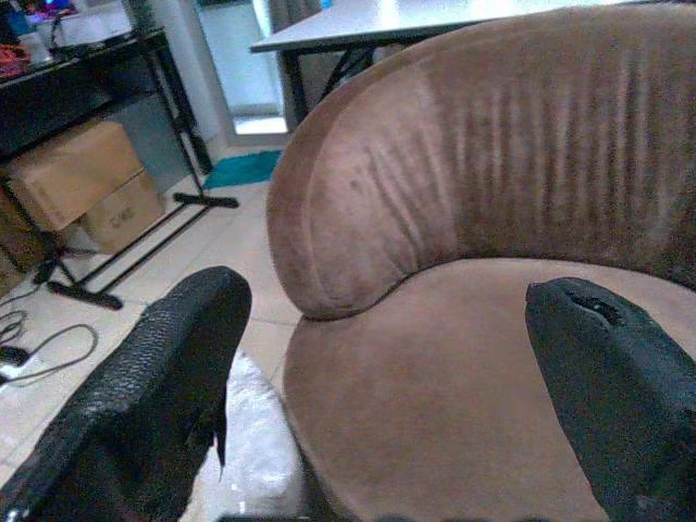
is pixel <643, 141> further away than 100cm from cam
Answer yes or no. No
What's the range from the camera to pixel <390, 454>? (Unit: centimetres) 53.3cm
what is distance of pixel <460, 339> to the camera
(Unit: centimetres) 63.5cm
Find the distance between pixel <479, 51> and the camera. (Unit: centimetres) 71.8cm
